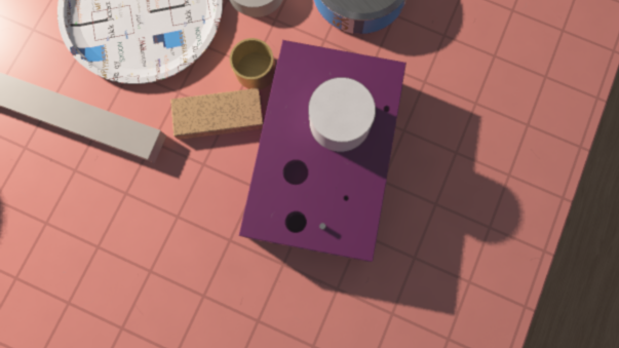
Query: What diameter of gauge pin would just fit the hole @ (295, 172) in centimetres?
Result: approx. 2.0 cm
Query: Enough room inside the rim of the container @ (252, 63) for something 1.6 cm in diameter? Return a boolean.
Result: true
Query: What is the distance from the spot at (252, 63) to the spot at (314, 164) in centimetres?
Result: approx. 12.1 cm
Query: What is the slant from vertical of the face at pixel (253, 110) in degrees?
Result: approx. 90 deg
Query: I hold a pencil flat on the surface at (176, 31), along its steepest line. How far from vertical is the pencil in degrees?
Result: approx. 90 deg
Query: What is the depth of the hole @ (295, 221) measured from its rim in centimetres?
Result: approx. 3.0 cm
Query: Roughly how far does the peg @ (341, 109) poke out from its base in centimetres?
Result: approx. 3.4 cm
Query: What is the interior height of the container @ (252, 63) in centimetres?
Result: approx. 2.5 cm
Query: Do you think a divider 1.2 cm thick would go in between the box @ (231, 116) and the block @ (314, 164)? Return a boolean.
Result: false
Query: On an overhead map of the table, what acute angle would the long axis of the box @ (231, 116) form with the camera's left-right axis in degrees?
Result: approx. 7 deg
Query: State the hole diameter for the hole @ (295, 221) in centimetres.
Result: approx. 1.6 cm
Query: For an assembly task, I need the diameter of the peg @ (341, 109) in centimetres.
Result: approx. 4.6 cm
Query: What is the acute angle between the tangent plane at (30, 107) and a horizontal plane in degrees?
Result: approx. 0 deg
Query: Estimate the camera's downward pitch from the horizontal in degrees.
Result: approx. 81 deg
